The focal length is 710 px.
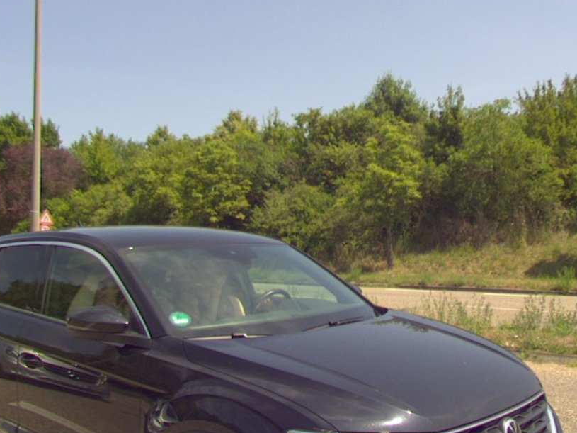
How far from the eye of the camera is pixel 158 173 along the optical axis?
41061 millimetres

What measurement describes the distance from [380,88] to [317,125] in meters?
6.95

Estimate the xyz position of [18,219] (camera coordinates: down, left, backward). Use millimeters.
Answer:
(202, 18029, -48263)

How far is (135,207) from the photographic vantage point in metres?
39.3

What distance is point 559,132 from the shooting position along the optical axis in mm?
32978

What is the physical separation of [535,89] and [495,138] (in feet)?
17.4

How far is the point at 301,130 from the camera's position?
39.3m

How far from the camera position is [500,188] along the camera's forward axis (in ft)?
96.8

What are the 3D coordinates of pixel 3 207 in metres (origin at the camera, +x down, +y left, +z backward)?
(-0.58, 19.04, -48.25)

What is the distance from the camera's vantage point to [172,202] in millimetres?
38524

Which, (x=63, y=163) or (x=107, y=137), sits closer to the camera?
(x=63, y=163)

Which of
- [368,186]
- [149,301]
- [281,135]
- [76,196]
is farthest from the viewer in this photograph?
[76,196]

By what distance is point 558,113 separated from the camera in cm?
3237

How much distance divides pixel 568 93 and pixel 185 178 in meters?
21.0

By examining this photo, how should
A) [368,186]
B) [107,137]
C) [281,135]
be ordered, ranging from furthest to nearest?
[107,137] → [281,135] → [368,186]

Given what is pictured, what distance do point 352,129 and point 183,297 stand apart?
3320 centimetres

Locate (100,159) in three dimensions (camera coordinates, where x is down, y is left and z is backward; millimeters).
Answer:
(-3829, 13034, -49924)

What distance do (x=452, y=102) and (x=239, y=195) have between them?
36.2 ft

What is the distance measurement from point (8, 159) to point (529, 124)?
116 feet

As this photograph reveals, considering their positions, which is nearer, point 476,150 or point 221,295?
point 221,295

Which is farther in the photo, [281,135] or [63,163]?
[63,163]

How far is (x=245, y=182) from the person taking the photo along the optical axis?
36.9 m

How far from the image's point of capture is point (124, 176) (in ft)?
166
